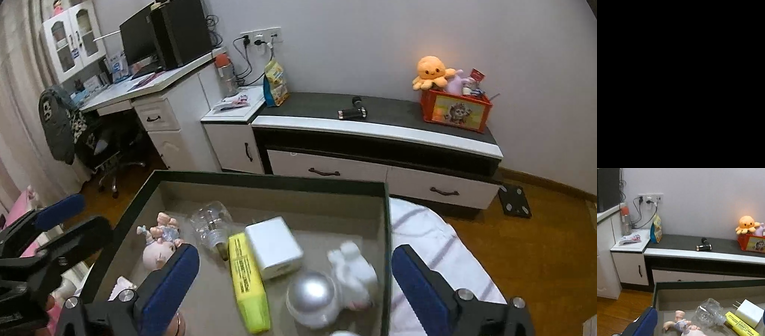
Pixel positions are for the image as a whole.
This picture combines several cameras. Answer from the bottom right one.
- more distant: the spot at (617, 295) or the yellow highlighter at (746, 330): The spot at (617, 295)
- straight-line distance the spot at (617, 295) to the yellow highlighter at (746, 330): 123.0 cm
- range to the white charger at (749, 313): 21.4 cm
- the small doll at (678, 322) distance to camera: 19.3 cm
